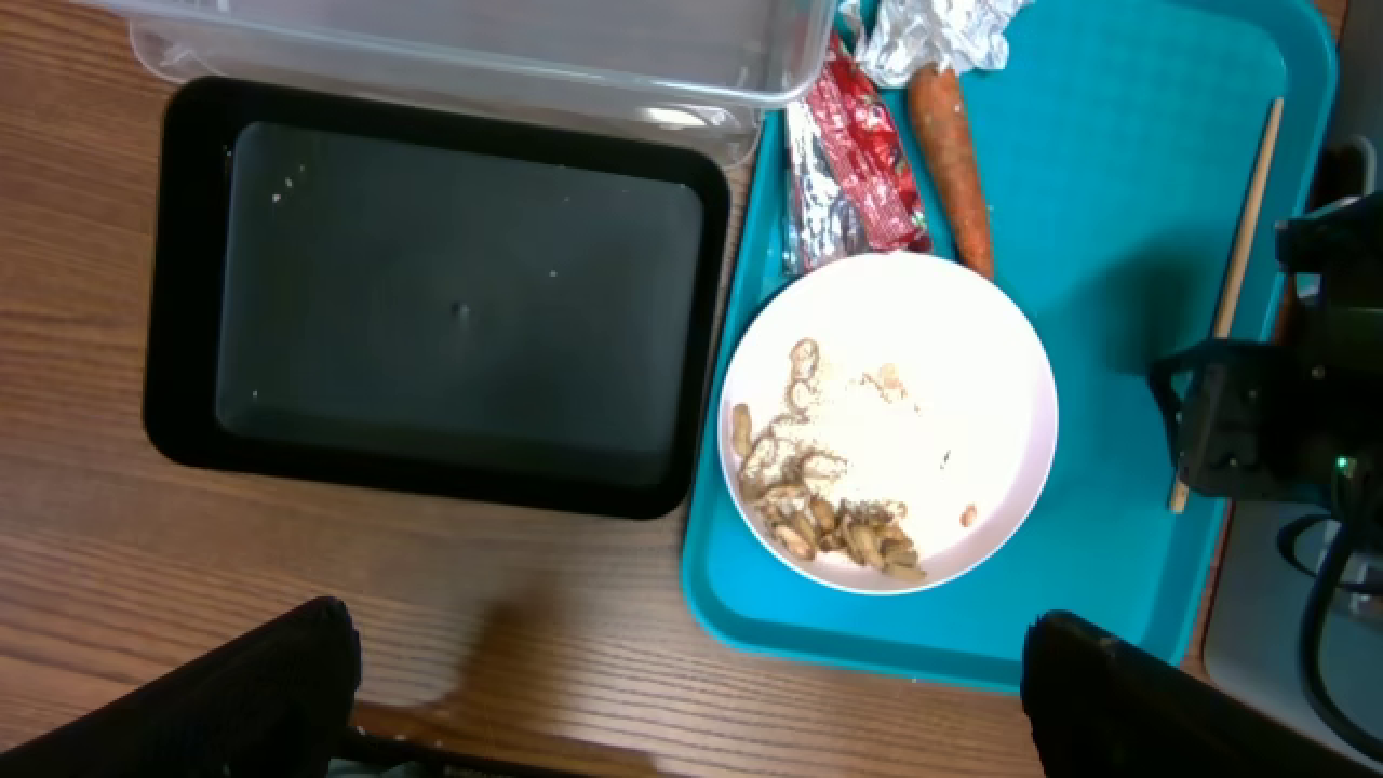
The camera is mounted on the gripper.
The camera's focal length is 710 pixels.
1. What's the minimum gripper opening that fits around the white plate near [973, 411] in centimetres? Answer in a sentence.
The white plate near [973, 411] has a width of 18.5 cm.
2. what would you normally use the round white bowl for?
holding or serving food
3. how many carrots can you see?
there is one carrot.
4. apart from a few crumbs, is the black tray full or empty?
empty
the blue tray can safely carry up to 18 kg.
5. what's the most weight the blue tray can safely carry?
18 kg
